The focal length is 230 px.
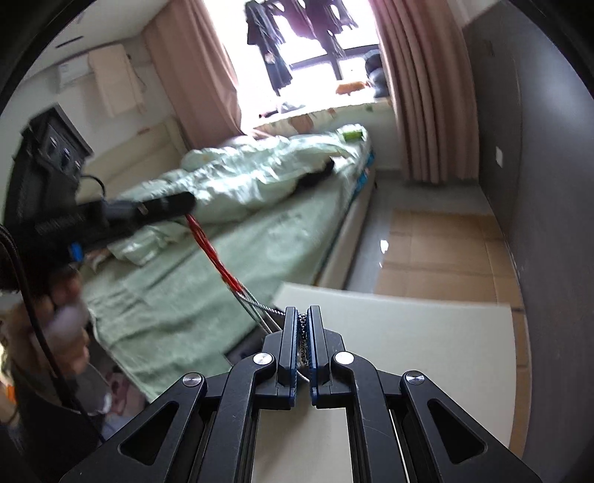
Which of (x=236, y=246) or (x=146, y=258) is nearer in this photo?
(x=236, y=246)

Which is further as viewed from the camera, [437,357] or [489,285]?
[489,285]

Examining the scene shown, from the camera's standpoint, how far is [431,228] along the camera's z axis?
110.1 cm

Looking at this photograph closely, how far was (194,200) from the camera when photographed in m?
0.154

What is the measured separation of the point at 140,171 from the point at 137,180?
0.092 m

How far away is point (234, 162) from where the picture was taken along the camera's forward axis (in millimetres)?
1181

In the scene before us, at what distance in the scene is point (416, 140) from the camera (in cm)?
122.4

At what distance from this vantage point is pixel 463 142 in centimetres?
108.2

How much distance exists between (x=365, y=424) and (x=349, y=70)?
2.755 metres

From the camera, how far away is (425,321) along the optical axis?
0.307m

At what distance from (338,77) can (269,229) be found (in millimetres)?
2319

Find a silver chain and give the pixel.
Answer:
[260, 305]

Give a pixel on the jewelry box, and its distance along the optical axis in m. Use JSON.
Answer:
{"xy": [241, 351], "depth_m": 0.321}

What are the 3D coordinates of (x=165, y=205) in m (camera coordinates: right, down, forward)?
(-0.093, -0.035, 0.138)

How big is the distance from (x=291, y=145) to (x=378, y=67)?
112.4cm

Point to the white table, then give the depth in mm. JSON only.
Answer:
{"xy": [408, 334], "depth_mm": 302}

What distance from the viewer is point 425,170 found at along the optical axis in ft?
4.358

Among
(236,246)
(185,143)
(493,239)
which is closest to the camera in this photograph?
(236,246)

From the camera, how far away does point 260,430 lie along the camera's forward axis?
249mm

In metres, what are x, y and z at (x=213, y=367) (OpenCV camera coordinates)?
(-0.152, 0.197, 0.350)
